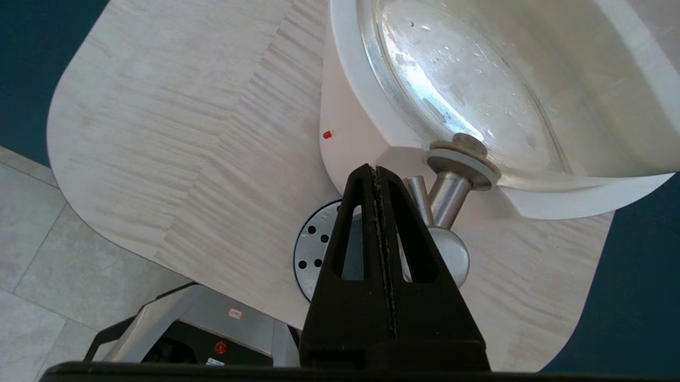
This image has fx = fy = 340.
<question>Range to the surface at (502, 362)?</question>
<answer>37.4 cm</answer>
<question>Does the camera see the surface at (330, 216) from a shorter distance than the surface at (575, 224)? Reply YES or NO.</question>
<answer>YES</answer>
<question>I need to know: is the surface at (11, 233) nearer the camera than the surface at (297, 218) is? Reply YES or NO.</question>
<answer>NO</answer>
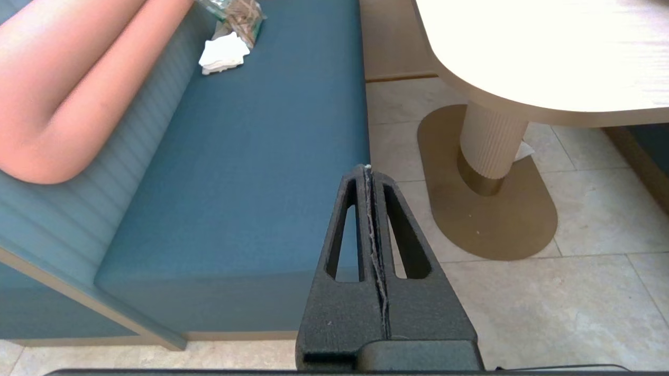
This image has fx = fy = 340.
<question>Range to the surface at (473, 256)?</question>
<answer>104.9 cm</answer>
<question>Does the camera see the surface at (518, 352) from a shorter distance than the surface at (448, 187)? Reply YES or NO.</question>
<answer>YES</answer>
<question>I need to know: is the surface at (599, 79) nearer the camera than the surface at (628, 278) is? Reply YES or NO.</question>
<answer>YES</answer>
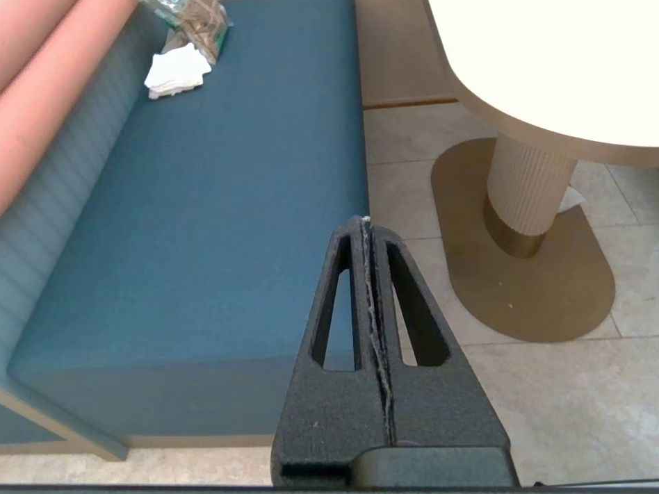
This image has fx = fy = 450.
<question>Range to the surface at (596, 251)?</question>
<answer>117.1 cm</answer>
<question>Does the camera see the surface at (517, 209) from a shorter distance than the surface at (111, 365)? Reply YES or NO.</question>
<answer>NO</answer>
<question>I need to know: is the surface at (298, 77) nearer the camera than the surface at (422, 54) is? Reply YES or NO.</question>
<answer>YES</answer>
